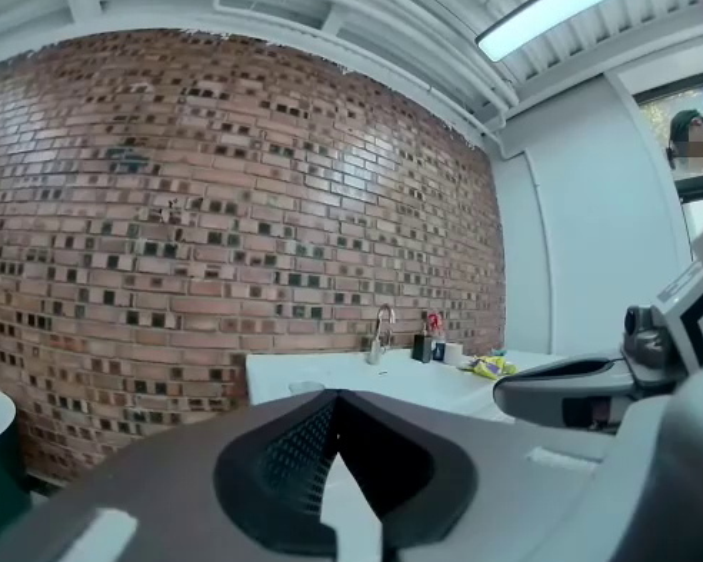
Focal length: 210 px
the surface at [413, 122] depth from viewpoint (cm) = 125.7
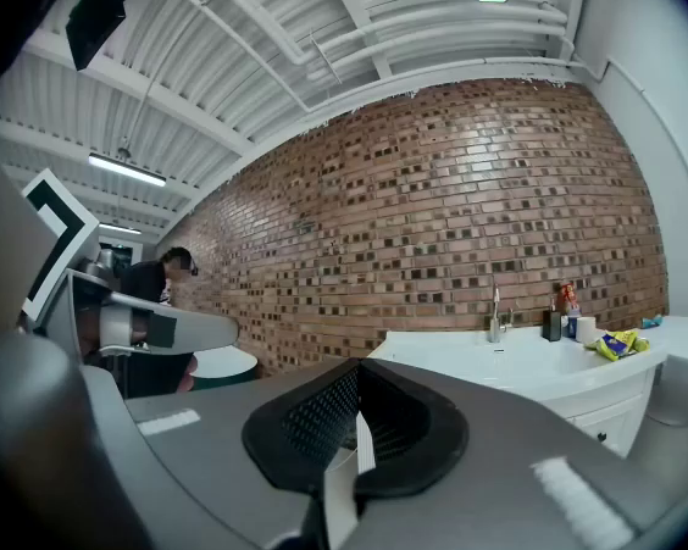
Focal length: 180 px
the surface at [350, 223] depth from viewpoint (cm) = 108.1
